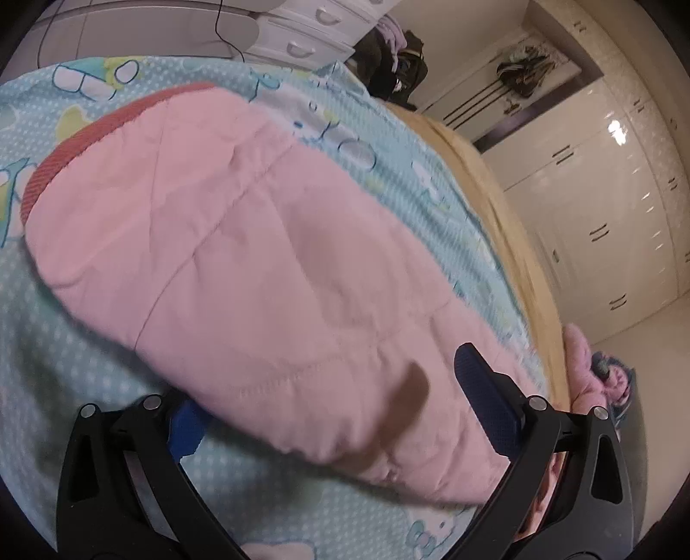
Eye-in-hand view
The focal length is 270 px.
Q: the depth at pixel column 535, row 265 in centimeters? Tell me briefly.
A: 105.9 cm, roughly.
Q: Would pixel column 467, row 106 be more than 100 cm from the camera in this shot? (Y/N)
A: Y
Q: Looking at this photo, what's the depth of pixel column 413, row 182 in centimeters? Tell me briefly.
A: 25.9 cm, roughly.
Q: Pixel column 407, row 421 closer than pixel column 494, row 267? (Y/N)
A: Y
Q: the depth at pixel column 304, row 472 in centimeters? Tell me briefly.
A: Somewhere near 9.5 cm.
